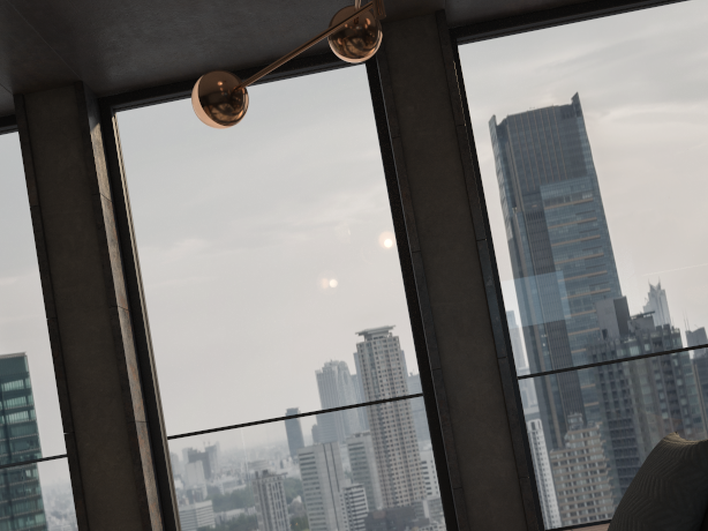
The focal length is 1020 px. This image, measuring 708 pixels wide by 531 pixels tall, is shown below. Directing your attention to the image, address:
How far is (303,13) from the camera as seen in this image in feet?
16.8

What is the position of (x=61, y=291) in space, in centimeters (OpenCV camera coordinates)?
(-152, 14, 530)

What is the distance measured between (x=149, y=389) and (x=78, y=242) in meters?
0.85

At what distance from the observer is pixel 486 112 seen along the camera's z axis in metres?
5.58

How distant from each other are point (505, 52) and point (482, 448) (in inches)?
83.9

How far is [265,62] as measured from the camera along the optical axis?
5650mm

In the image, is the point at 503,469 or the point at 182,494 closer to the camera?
the point at 503,469

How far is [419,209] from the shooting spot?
5248mm

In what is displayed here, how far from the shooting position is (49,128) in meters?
5.44

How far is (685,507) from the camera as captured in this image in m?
2.45

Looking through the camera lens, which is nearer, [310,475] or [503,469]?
[503,469]

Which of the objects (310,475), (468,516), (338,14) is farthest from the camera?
(310,475)

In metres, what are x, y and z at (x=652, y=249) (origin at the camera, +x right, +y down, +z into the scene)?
(1.56, -0.08, 5.41)

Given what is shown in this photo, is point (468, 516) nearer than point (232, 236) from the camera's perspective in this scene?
Yes

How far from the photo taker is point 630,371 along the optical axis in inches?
209

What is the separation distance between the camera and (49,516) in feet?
17.6

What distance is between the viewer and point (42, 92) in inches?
216

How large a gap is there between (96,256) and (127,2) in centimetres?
132

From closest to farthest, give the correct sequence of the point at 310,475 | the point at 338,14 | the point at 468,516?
the point at 338,14 < the point at 468,516 < the point at 310,475

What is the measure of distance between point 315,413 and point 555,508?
1.35 m

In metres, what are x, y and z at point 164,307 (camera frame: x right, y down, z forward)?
(-1.03, 0.23, 5.52)

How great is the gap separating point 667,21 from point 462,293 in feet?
6.09

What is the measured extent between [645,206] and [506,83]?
3.22 ft
